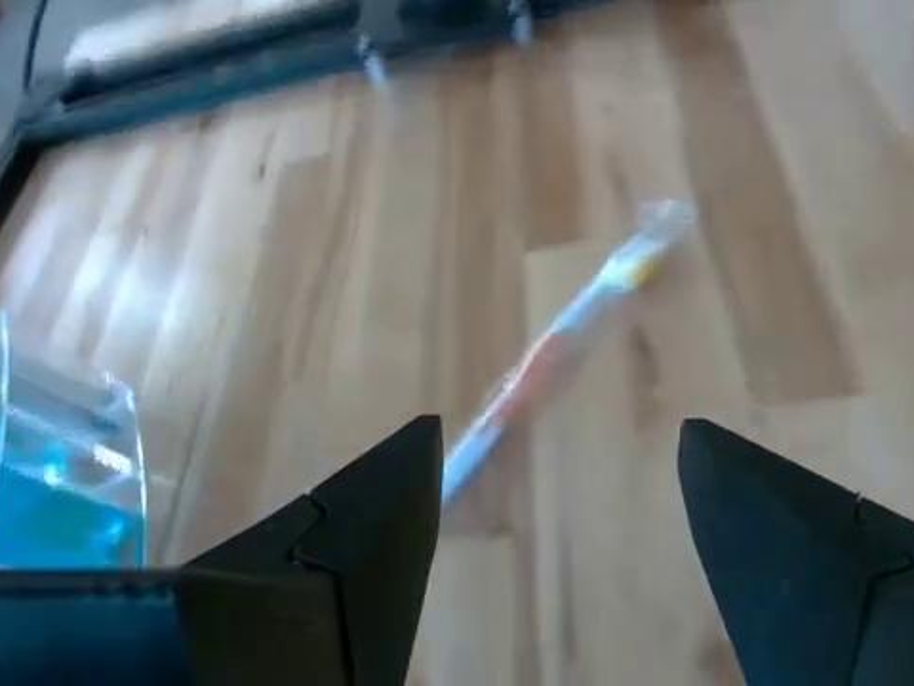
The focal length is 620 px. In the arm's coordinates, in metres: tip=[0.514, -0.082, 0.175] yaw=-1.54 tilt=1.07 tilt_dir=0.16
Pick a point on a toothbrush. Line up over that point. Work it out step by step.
Toothbrush: at (635, 263)
Going straight down, the gripper lands at: (632, 657)
Offset right in the image ≈ 0.025 m
Offset up in the image ≈ 0.162 m
Image right, in the arm's axes = (cos(yaw), sin(yaw)) = (cos(-1.54), sin(-1.54)) = (0.031, -1.000)
Image up, in the arm's axes = (-sin(yaw), cos(yaw)) = (1.000, 0.031)
Move = offset right · image right + offset up · image up = 0.025 · (0.031, -1.000) + 0.162 · (1.000, 0.031) = (0.163, -0.020) m
New position = tip + move = (0.514, -0.082) + (0.163, -0.020) = (0.677, -0.102) m
Distance to move = √(0.163² + (-0.020)²) = 0.164 m
Lined up already (within 0.02 m)? 0.164 ≥ 0.02, so no
